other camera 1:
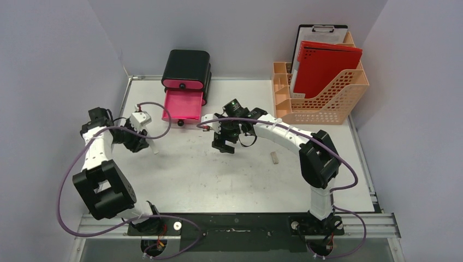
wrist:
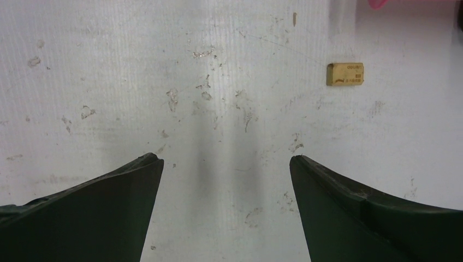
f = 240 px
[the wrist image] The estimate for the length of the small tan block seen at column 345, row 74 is thirty-six millimetres.
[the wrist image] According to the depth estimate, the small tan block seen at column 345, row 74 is two hundred twenty-nine millimetres from the camera.
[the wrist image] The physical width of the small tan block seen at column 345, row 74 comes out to twenty-two millimetres.
